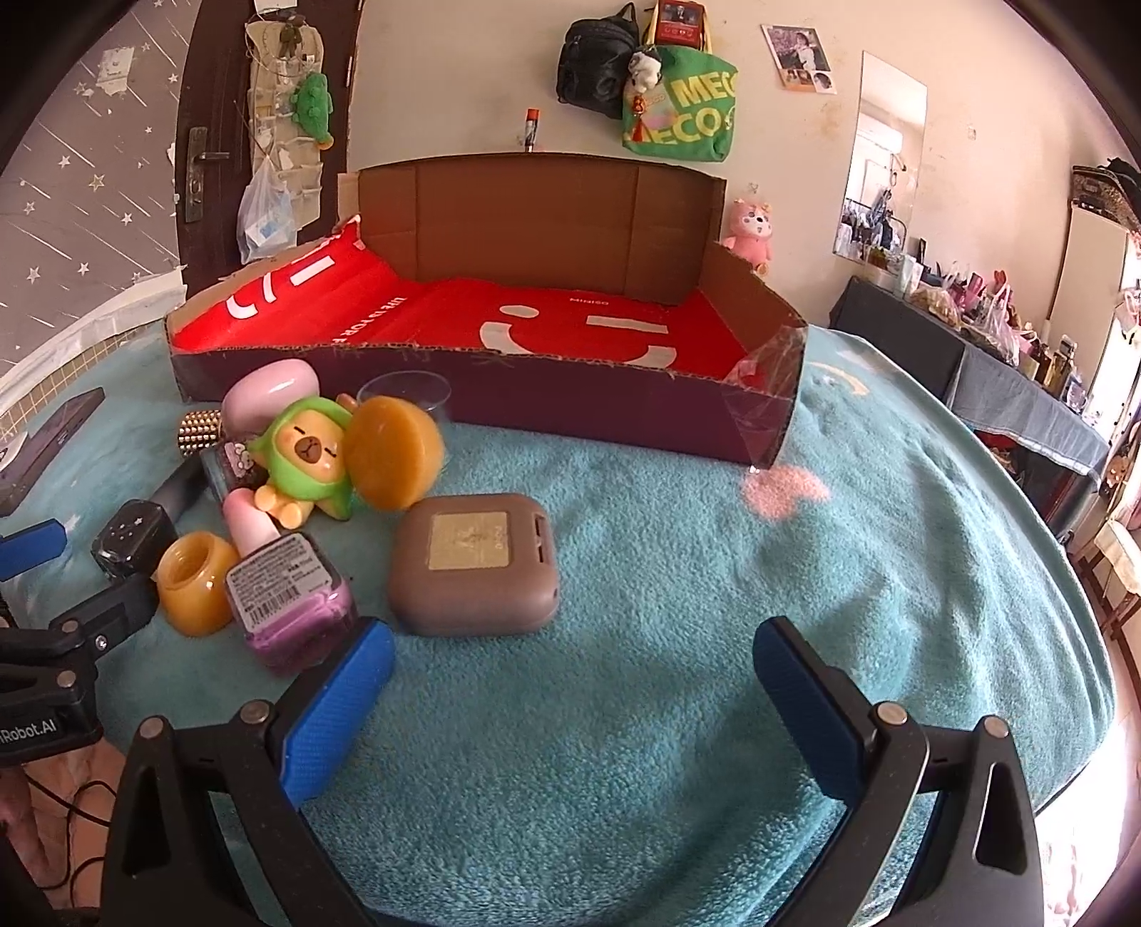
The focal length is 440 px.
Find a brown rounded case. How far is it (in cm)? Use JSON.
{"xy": [473, 561], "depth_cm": 11.6}
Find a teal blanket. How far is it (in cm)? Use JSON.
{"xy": [607, 767], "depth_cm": 9.0}
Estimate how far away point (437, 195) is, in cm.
33.6
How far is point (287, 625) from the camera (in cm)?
9.2
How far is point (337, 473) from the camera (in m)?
0.137
